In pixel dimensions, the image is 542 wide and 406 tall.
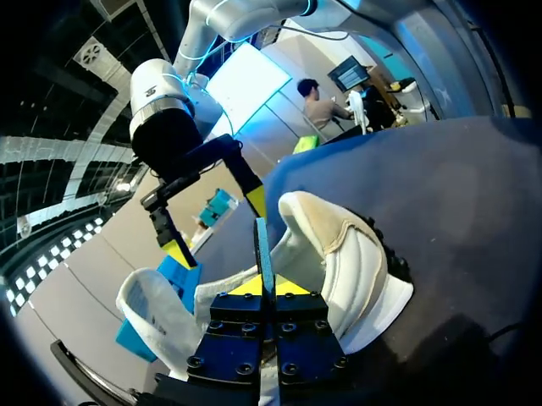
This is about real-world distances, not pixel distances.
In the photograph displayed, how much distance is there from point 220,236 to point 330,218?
73.7cm

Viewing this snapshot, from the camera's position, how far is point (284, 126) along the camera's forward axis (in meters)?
2.041

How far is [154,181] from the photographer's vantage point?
2.125 meters

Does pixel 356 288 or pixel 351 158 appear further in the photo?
pixel 351 158

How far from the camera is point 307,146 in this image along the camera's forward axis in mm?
1742

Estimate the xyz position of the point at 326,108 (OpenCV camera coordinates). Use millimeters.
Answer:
(551, -956, 1486)

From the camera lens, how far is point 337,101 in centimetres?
206.7

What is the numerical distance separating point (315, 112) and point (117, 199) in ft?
23.038

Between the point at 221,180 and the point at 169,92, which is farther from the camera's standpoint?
the point at 221,180

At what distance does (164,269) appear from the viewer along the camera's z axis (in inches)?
17.80

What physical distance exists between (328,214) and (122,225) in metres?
2.763

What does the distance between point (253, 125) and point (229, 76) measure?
2.199ft

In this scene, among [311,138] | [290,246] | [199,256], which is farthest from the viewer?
[311,138]

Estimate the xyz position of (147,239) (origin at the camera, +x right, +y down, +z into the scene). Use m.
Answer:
(-1.727, 0.462, 2.090)

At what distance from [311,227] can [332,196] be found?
23.4 centimetres

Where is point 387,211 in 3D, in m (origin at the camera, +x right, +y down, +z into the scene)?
(0.144, 0.005, 0.185)

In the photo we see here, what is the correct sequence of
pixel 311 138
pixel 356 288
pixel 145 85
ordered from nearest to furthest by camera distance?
pixel 356 288, pixel 145 85, pixel 311 138

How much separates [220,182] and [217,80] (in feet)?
4.147

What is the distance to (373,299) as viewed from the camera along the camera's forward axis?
9.3 centimetres

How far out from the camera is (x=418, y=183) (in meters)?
0.164

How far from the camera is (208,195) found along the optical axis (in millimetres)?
2273

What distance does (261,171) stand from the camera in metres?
2.257

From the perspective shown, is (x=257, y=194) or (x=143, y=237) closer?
(x=257, y=194)
